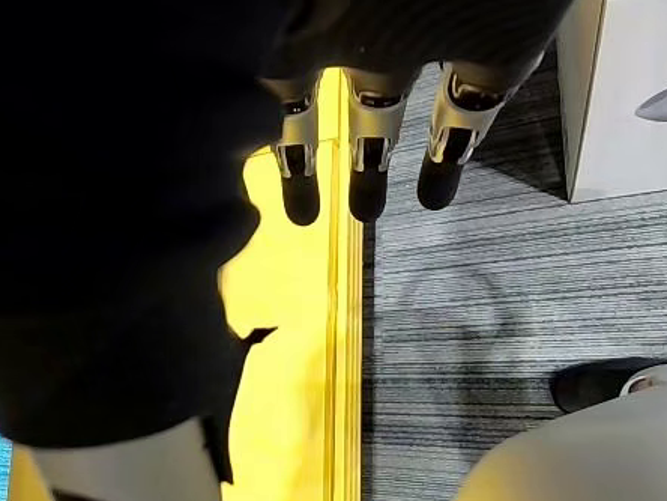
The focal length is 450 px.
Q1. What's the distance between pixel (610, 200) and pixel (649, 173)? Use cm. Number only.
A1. 6.3

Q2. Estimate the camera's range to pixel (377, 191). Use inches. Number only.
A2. 6.3

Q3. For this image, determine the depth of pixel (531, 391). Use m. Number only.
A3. 0.516

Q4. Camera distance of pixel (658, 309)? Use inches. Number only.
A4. 18.8

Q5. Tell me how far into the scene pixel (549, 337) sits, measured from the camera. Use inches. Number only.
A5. 20.4

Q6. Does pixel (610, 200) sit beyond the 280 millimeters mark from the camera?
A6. Yep.

